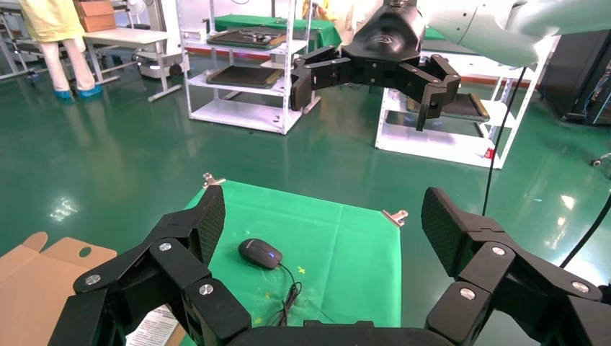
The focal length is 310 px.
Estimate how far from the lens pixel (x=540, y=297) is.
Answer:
Roughly 9.4 cm from the viewpoint.
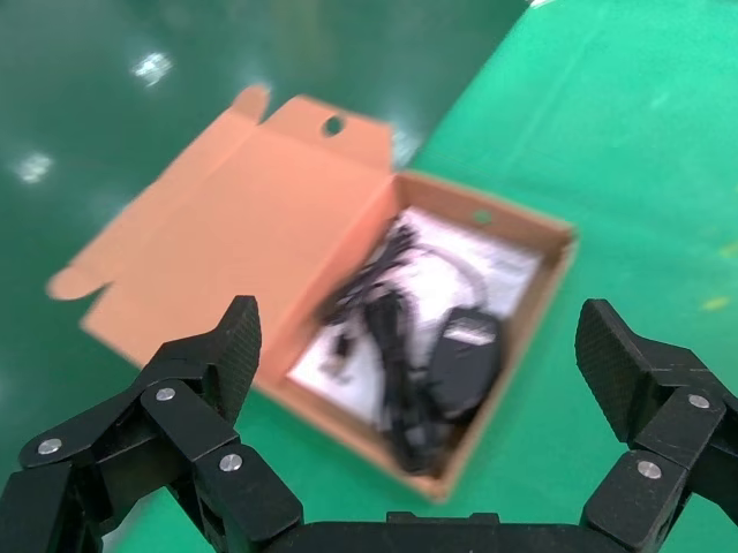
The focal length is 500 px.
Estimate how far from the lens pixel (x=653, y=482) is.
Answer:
Roughly 7.8 cm from the viewpoint.
